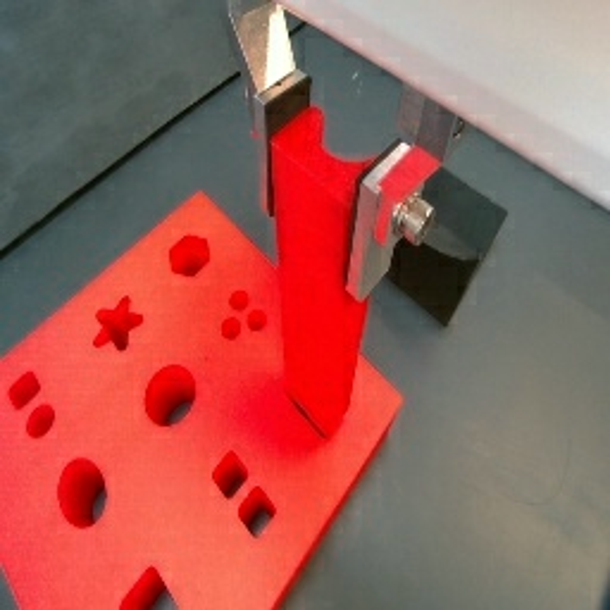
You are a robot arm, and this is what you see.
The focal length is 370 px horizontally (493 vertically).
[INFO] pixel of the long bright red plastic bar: 318,277
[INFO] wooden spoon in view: No.
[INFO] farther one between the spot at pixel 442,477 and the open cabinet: No open cabinet visible.
